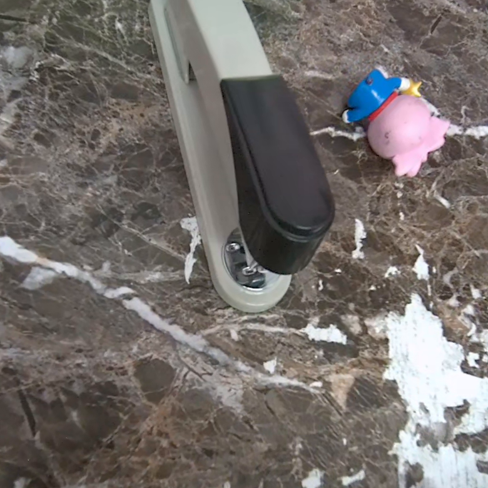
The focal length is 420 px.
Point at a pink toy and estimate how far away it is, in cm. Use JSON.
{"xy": [406, 133], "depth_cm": 20.5}
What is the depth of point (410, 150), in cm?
21.1
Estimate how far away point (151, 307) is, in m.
0.18
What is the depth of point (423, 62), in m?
0.25
